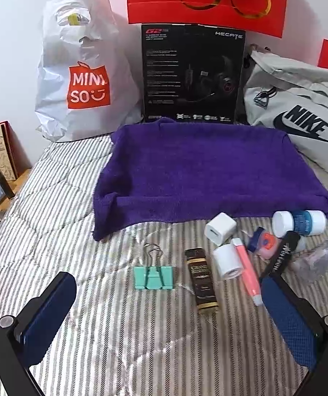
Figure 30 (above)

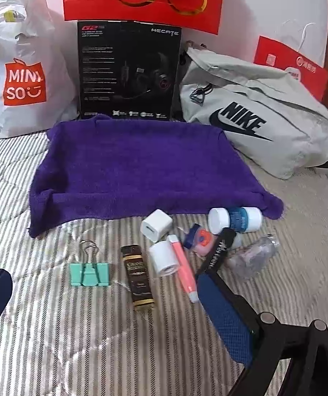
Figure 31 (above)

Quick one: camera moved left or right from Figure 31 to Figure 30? left
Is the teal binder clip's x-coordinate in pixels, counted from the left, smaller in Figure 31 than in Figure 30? yes
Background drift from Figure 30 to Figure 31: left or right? left
